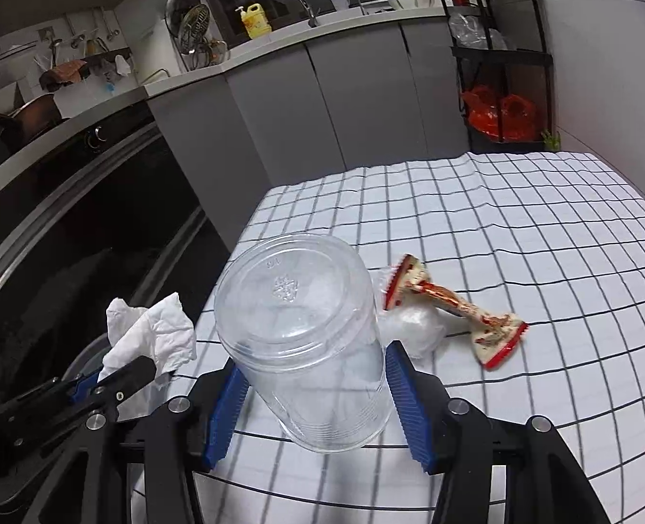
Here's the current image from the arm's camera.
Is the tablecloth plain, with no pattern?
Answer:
No, it has a grid pattern
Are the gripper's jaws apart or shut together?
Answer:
Open, jaws apart
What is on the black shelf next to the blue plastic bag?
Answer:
The colored plastic bag on the black shelf is red, not blue.
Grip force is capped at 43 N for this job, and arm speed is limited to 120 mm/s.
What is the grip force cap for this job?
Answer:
43 N
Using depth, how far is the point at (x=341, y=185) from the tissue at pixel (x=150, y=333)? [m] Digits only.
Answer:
0.393
